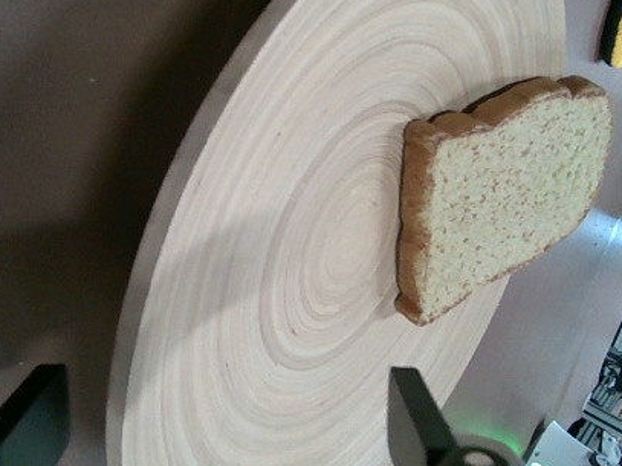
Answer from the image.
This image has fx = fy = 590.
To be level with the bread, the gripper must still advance 152 millimeters.
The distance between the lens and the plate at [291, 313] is 258 millimeters.
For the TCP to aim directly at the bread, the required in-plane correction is 135 millimeters right and 45 millimeters up.
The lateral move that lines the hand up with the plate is 22 millimeters right.
